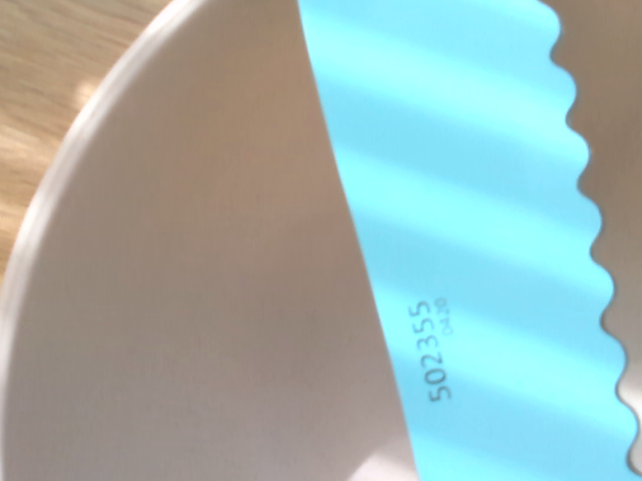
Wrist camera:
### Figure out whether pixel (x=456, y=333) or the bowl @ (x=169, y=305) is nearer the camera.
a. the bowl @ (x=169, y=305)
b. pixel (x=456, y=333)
b.

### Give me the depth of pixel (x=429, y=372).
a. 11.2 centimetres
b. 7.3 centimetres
a.

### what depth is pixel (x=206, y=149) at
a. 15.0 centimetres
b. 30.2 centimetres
a.

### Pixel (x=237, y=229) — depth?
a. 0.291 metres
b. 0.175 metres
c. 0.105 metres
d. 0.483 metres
b.

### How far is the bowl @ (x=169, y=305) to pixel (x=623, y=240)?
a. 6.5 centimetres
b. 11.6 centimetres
b.

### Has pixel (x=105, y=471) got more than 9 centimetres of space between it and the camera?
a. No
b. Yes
b.

